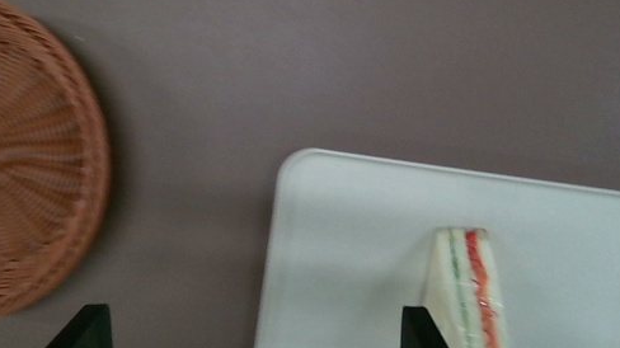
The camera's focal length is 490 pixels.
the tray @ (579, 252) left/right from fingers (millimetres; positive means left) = -289
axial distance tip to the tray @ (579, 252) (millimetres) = 299
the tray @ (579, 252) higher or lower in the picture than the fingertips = higher
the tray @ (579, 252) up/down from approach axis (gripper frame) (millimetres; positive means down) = 94
